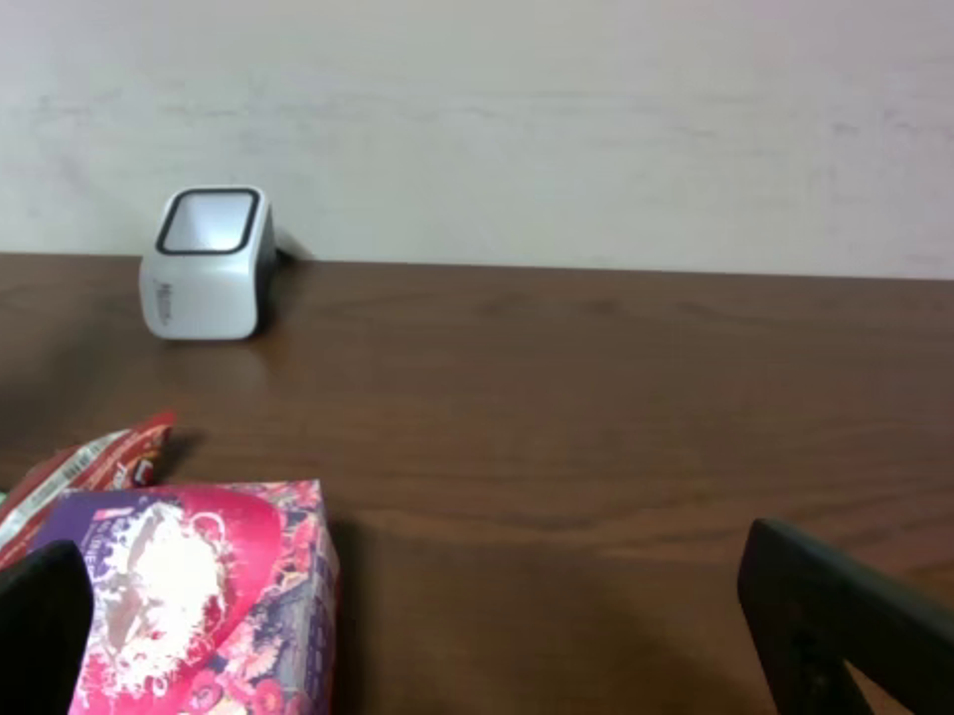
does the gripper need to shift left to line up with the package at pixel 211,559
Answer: Yes
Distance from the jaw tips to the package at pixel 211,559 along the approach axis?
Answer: Around 0.113 m
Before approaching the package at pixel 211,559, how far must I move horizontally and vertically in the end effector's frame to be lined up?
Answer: Left by 0.071 m / down by 0.097 m
